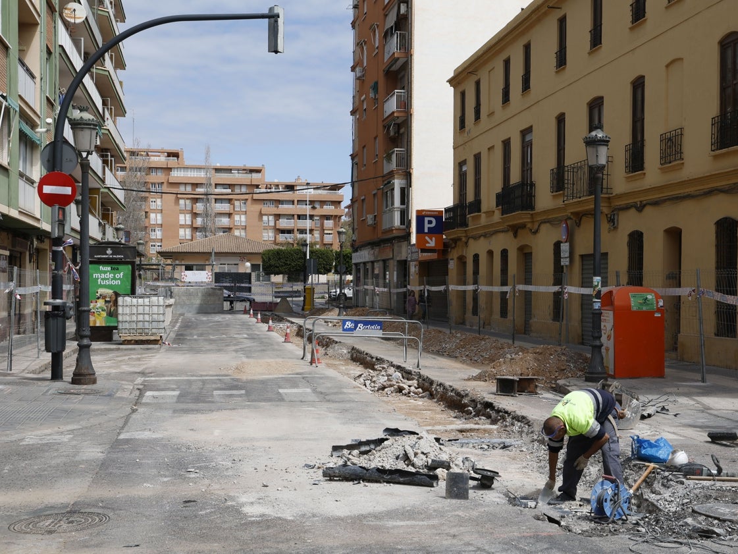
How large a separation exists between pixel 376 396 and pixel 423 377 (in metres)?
1.82

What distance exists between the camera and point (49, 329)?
45.2 ft

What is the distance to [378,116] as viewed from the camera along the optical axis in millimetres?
49560

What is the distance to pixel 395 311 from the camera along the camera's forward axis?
45.5m

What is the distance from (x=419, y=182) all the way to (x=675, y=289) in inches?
1125

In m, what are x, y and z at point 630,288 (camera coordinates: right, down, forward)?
(4.82, 0.21, 15.41)

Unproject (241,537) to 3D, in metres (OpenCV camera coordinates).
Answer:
(-0.88, 1.79, 5.75)

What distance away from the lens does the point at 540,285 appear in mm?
26734

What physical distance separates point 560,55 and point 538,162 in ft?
11.6

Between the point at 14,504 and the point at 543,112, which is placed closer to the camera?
the point at 14,504

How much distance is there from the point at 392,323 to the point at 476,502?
27035mm

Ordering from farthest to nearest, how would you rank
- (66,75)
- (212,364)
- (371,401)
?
(66,75)
(212,364)
(371,401)

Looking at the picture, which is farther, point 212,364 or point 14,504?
point 212,364

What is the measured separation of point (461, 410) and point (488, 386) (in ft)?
4.37

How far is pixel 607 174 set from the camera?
73.1ft

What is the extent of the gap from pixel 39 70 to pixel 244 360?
1322cm

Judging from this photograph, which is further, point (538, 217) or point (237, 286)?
point (237, 286)

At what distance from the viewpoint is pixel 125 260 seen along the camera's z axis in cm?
2581

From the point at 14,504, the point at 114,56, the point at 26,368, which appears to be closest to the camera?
the point at 14,504

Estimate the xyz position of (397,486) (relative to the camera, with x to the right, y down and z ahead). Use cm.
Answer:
(26, 187, 746)

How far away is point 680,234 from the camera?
770 inches

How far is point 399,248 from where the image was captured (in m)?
45.7

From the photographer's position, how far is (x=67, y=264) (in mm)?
29595
